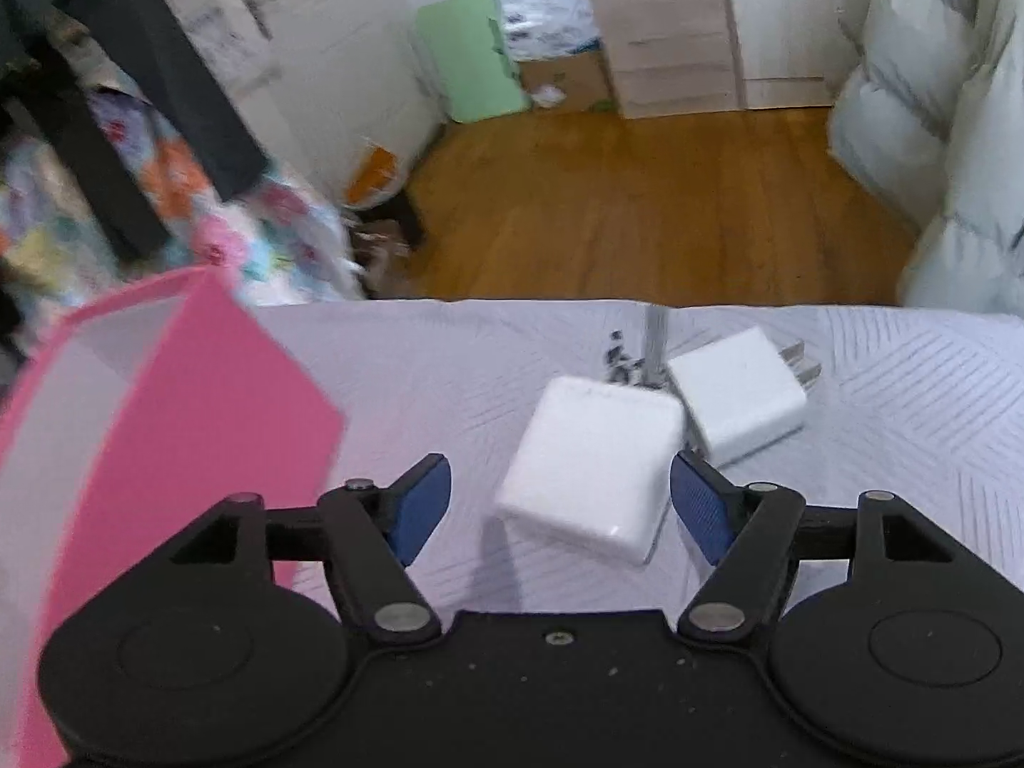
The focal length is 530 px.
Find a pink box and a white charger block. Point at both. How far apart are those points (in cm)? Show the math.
Pink box: at (158, 402), depth ≈ 15.5 cm
White charger block: at (586, 475), depth ≈ 16.6 cm
Difference in the image plane ≈ 15.8 cm
Depth difference = 16.6 - 15.5 = 1.1 cm
Total distance = √(difference in the image plane² + depth difference²) = √(15.8² + 1.1²) = 15.8 cm
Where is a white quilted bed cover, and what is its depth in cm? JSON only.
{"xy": [975, 417], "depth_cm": 15.7}
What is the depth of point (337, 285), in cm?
115.6
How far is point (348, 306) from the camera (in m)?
0.301
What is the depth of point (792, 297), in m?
1.164
